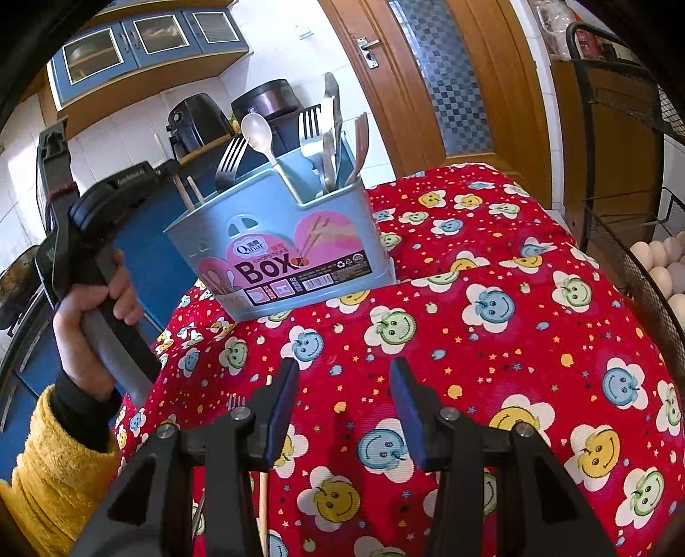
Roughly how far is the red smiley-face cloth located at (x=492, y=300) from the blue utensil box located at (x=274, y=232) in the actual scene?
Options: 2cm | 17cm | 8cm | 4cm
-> 17cm
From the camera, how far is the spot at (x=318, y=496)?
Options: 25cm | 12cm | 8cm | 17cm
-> 12cm
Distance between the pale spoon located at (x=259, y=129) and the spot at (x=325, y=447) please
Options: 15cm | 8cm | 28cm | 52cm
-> 28cm
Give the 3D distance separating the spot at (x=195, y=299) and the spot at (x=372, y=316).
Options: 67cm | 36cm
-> 36cm
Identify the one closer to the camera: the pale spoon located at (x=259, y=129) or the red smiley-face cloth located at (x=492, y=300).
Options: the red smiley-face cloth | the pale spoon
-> the red smiley-face cloth
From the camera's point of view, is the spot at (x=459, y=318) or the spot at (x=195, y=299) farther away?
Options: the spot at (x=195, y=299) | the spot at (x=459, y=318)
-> the spot at (x=195, y=299)
